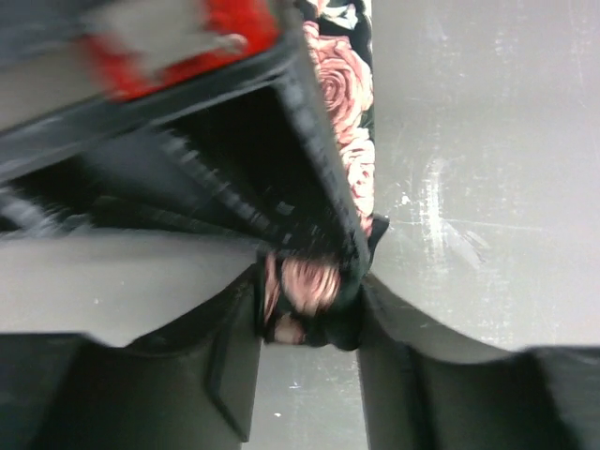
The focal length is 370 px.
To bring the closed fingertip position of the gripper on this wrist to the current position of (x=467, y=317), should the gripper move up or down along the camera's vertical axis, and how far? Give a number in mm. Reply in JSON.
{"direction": "down", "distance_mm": 19}

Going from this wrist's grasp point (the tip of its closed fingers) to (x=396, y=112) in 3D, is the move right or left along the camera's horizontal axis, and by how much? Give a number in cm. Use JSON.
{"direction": "right", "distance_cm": 3.4}

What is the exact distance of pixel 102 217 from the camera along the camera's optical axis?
81mm

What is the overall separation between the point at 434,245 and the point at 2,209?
136mm

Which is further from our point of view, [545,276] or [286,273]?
[545,276]

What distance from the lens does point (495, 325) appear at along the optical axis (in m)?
0.152

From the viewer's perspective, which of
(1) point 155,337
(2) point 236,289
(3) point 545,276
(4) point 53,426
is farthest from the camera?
(3) point 545,276

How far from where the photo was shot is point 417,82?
13.6cm

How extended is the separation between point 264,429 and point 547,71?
18.8cm

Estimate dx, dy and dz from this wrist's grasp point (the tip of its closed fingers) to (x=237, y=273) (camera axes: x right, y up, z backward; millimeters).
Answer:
(-29, -1, -5)

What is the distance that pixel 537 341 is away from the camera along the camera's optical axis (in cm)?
15.2

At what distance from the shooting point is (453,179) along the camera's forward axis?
5.61 inches

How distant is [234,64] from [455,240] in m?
0.127

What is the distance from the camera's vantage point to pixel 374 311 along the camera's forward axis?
4.02 inches

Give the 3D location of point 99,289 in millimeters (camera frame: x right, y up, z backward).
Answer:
(-89, -28, -158)

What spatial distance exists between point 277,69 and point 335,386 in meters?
0.148

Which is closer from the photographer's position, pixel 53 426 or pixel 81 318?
pixel 53 426

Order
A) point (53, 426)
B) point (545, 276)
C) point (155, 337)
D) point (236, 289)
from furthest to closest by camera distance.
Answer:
point (545, 276) → point (236, 289) → point (155, 337) → point (53, 426)

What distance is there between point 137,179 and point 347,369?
0.121 metres

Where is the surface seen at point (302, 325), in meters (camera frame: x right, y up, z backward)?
(-0.001, -0.034, -0.125)

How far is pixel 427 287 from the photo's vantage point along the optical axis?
15.1 cm

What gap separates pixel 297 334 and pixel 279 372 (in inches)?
1.80

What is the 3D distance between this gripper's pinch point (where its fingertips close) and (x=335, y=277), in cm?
3.3

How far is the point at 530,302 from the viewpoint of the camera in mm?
150

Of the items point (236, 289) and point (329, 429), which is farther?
point (329, 429)

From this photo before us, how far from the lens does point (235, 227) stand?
0.094m

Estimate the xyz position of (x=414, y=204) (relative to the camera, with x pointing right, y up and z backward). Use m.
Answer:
(0.044, 0.008, -0.145)
